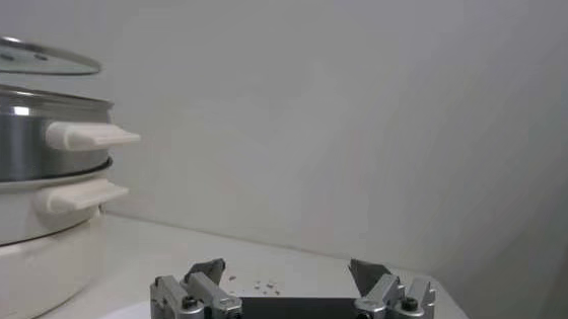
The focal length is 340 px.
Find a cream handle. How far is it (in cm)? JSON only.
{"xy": [71, 136], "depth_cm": 29.1}
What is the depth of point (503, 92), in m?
0.534
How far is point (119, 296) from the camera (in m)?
0.385
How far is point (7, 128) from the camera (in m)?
0.263
